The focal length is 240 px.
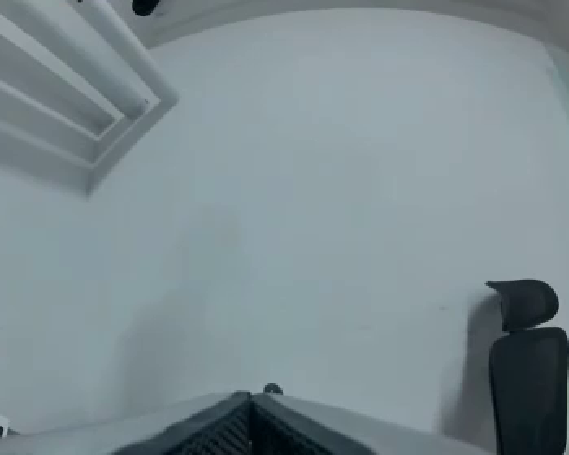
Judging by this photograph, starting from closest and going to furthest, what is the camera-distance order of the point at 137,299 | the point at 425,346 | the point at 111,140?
the point at 425,346 < the point at 137,299 < the point at 111,140

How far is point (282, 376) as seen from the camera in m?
0.79

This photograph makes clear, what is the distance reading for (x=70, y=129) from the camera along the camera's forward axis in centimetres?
104.2

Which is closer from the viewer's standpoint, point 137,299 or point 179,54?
point 137,299

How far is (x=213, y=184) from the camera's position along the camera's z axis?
1.02m

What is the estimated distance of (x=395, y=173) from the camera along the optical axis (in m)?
0.95

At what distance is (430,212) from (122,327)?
4.508ft

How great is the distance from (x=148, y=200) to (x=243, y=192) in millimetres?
459

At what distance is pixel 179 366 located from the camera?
32.70 inches

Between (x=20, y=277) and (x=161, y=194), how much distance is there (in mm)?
751

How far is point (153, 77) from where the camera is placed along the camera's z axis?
0.98 m

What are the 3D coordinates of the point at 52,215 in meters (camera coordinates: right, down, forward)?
(-1.112, -0.111, 0.898)

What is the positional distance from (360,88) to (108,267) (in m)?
1.43

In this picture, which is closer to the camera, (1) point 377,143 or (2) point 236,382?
(2) point 236,382

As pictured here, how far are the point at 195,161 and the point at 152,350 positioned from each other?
33.89 inches

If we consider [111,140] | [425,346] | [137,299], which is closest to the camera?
[425,346]

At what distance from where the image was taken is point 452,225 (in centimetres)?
87.5

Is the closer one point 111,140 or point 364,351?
point 364,351

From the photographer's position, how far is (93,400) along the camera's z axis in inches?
31.85

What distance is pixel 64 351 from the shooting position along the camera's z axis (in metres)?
0.80

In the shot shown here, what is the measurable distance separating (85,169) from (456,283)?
72.97 inches

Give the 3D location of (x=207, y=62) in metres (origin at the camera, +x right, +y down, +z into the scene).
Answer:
(-0.387, -0.924, 1.225)

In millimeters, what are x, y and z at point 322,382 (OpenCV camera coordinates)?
(153, 545, 771)
